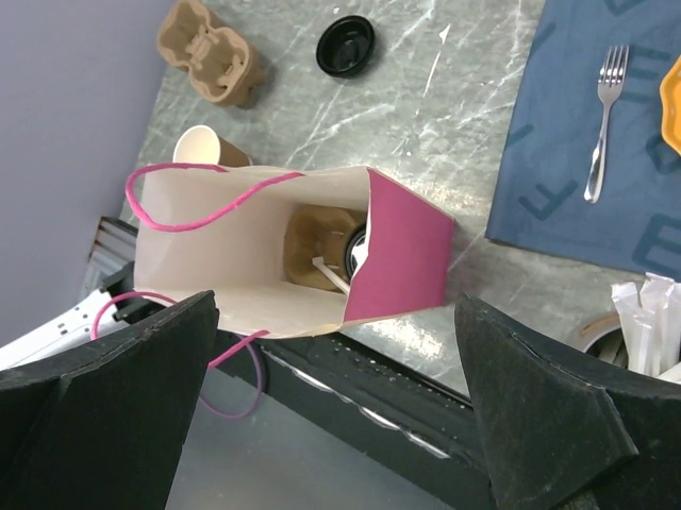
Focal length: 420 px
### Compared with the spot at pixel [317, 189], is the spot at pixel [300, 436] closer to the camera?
No

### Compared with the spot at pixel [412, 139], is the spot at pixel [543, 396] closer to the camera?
Yes

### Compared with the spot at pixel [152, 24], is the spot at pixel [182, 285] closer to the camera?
Yes

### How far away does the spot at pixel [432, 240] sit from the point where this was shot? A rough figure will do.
0.42 metres

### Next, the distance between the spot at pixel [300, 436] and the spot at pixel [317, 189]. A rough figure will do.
0.37 metres

